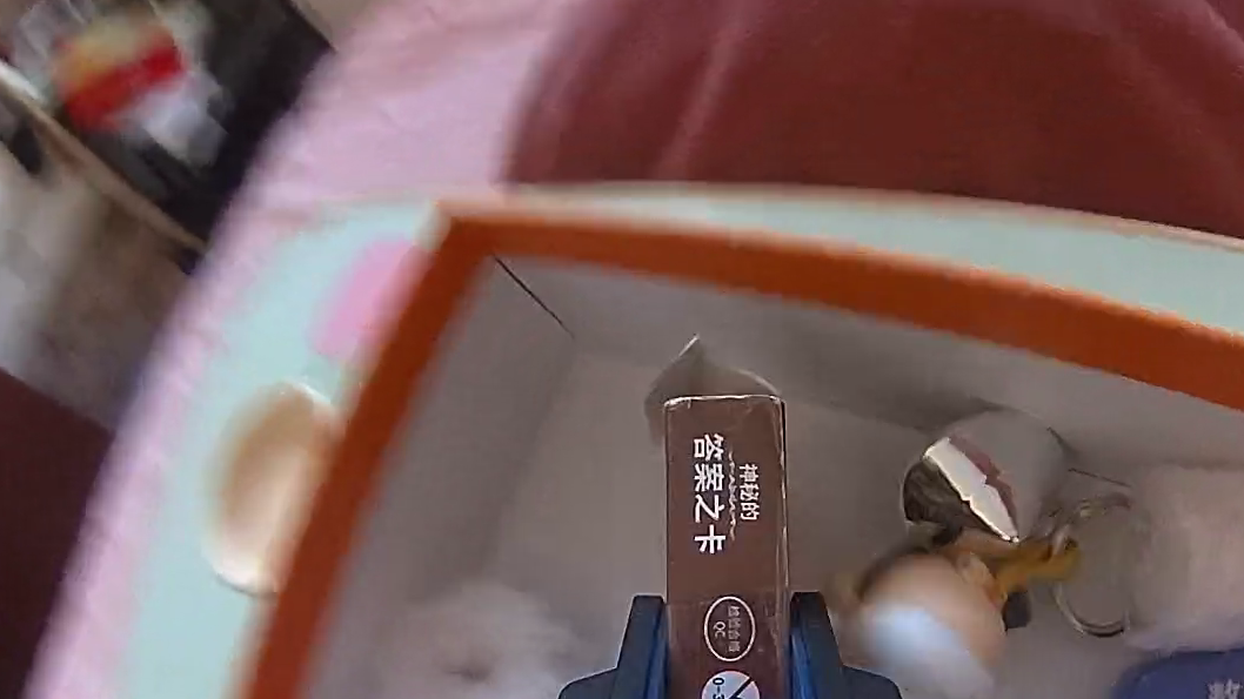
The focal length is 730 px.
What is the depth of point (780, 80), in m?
0.192
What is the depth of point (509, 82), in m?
0.658
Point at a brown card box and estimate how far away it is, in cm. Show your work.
Location: (727, 528)
Opposite edges: (668, 567), (787, 565)
Apparent size = sqrt((787 - 668)^2 + (567 - 565)^2) = 119 px
Real size: about 1.9 cm
Depth = focal length * real size / apparent size = 730 * 1.9 / 119 = 11.7 cm
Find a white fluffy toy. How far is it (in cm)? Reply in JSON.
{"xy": [480, 669], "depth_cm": 15.8}
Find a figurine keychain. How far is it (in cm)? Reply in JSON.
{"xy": [938, 610], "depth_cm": 11.8}
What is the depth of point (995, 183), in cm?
18.0
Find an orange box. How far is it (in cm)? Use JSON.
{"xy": [1079, 328], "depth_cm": 10.5}
